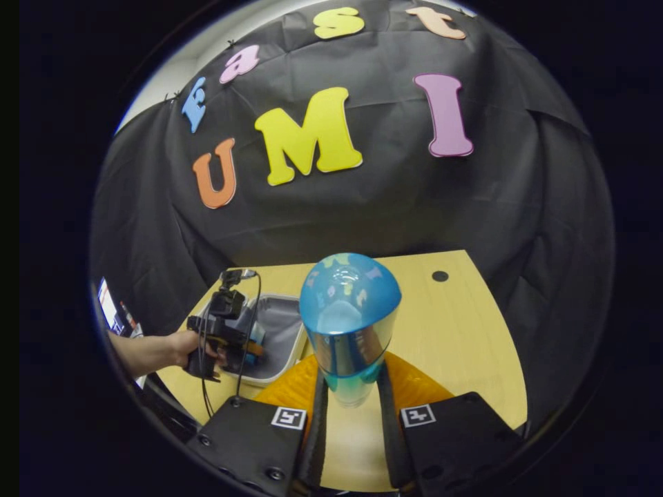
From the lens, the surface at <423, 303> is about 0.582 meters away.
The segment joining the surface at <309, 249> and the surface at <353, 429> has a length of 0.736 meters.
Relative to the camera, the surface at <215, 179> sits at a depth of 0.854 meters.
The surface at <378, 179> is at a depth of 0.674 meters.
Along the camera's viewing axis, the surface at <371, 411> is 0.329 meters out.
